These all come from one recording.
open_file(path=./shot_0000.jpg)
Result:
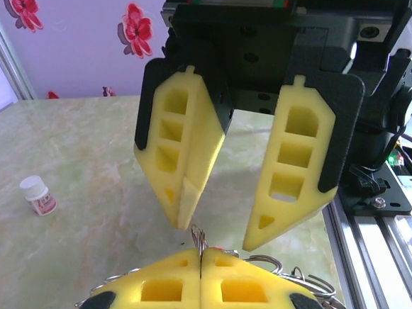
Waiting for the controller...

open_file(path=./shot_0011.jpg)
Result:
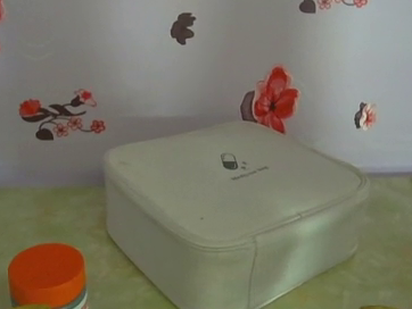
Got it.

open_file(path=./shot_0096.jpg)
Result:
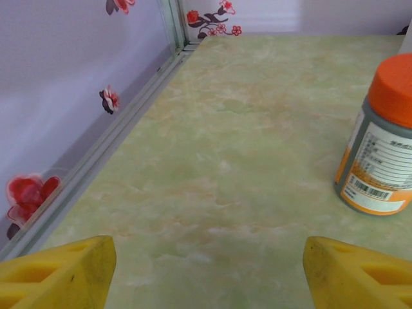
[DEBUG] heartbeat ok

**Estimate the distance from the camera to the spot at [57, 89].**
0.313 meters

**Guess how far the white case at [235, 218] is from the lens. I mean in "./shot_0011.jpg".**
0.412 meters

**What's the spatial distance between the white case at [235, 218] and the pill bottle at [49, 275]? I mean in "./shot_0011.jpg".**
0.175 meters

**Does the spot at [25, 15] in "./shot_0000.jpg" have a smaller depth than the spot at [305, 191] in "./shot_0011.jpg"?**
No

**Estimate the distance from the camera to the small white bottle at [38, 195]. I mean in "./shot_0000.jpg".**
0.354 meters

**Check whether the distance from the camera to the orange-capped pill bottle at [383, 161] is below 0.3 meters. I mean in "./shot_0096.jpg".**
Yes

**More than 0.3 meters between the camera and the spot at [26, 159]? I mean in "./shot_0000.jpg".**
Yes

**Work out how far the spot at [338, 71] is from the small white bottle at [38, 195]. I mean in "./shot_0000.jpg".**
0.378 meters

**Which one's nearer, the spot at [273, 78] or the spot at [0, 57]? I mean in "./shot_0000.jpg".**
The spot at [273, 78]

